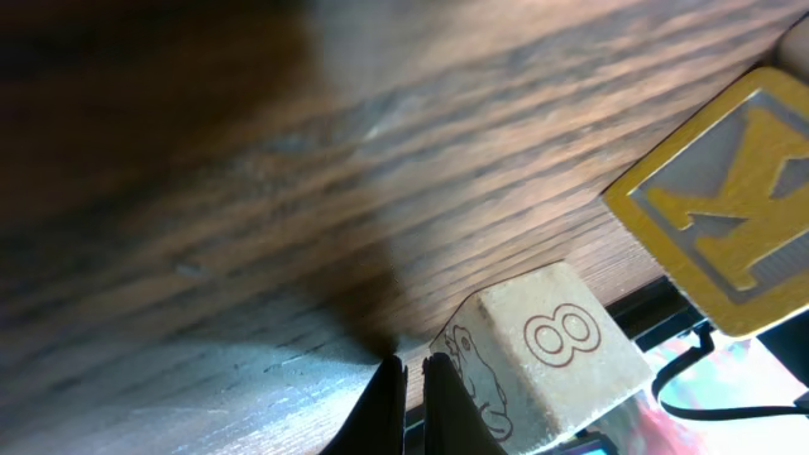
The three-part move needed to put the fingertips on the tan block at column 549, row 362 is 0.029 meters to the right, 0.014 meters up and 0.010 meters back.
